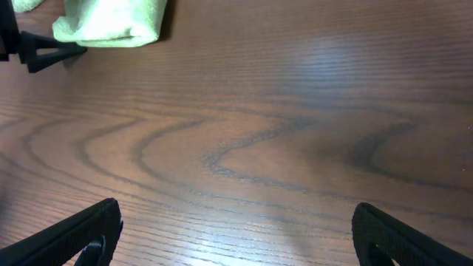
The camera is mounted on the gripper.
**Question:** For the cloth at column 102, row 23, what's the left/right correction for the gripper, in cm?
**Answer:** Left: 16.2 cm

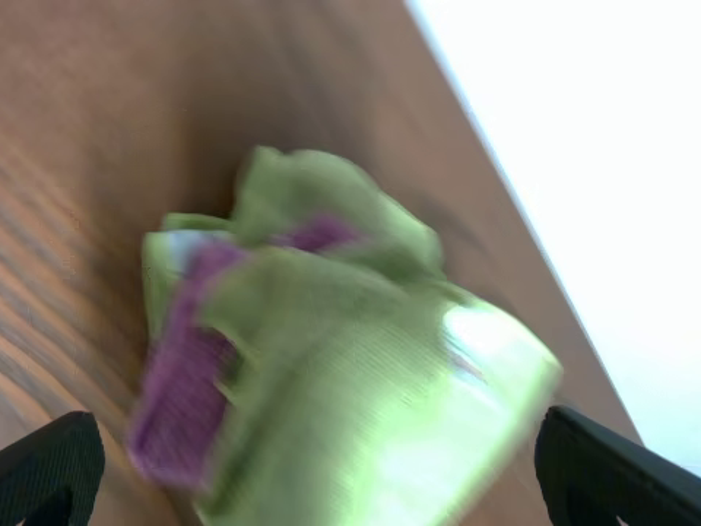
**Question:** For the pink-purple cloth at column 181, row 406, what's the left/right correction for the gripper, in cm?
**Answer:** Left: 4.8 cm

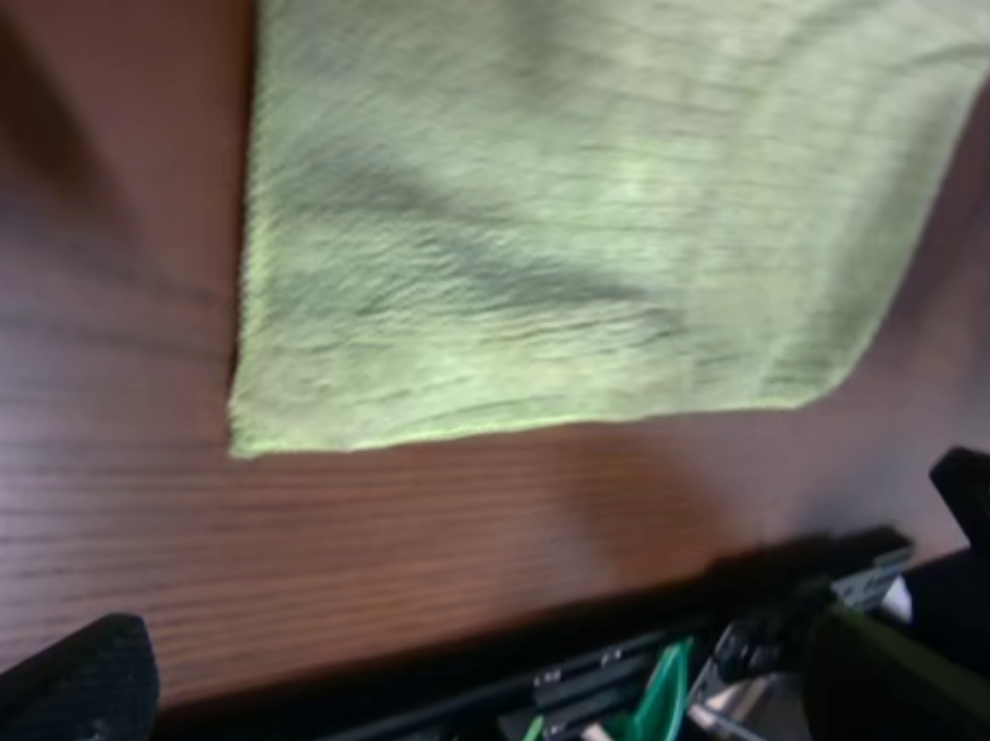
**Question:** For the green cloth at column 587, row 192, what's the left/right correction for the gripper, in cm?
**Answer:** Right: 3.5 cm

